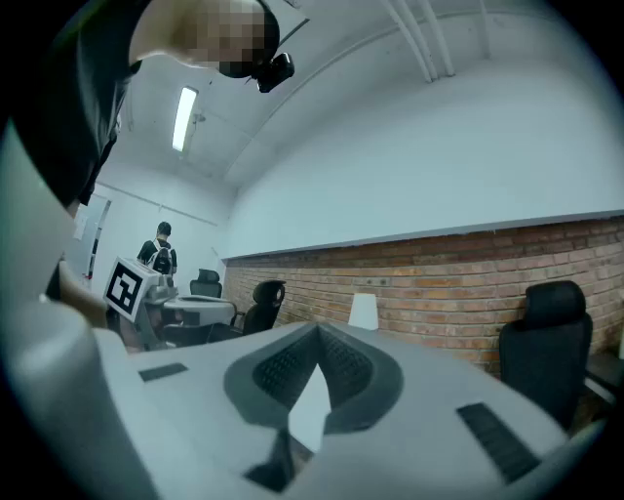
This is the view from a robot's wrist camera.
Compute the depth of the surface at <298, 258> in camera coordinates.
Looks like 132.0 centimeters.
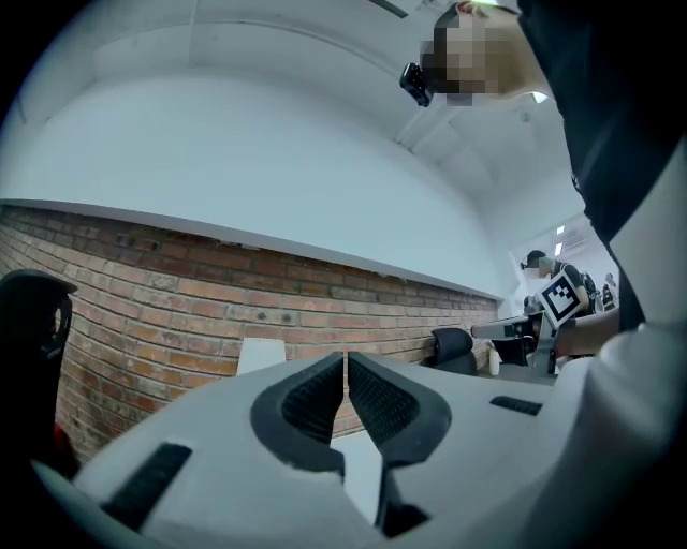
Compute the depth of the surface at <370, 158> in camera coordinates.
Looks like 88.5 centimeters.
